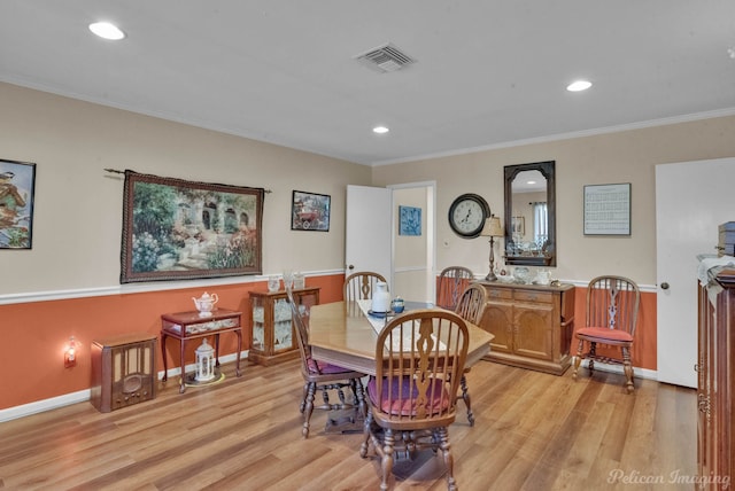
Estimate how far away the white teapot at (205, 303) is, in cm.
355.9
